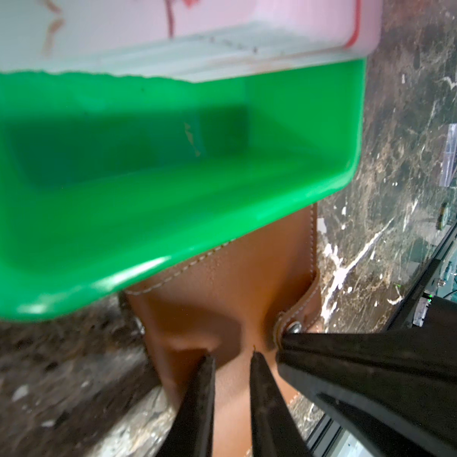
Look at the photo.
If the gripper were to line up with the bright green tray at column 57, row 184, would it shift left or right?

left

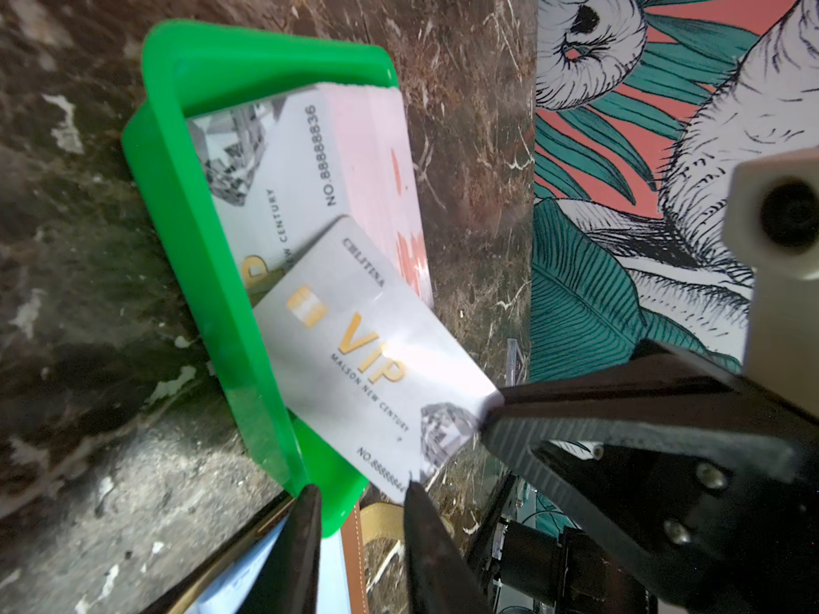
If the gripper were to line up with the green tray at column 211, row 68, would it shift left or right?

left

